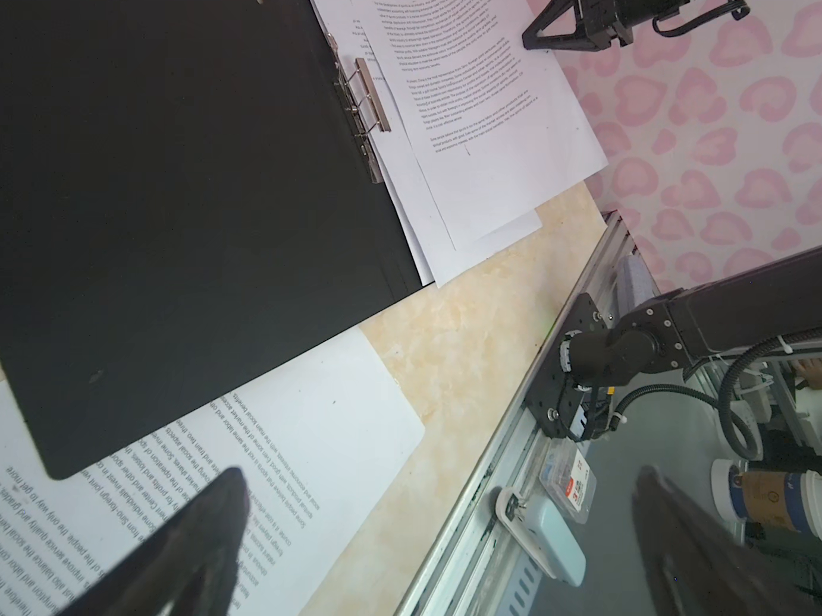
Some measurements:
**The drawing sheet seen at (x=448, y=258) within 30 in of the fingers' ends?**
yes

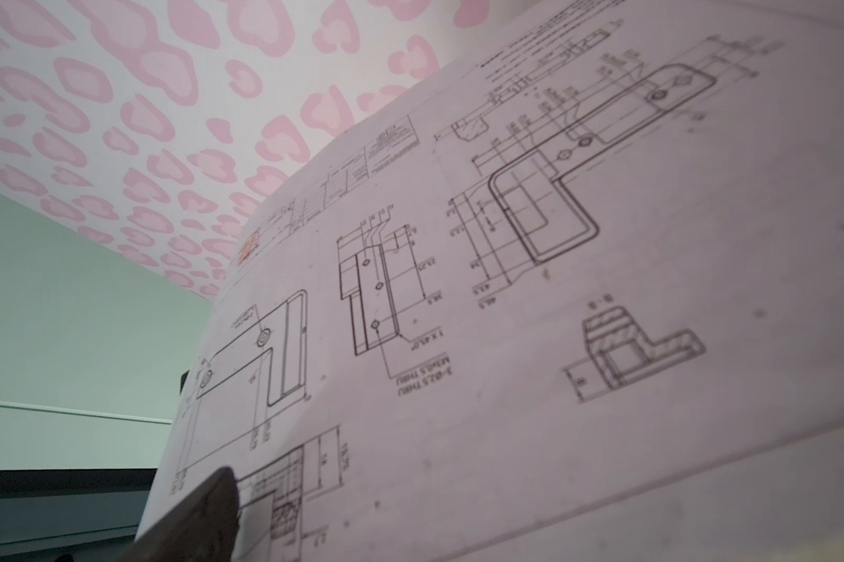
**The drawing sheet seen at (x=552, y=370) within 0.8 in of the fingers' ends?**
no

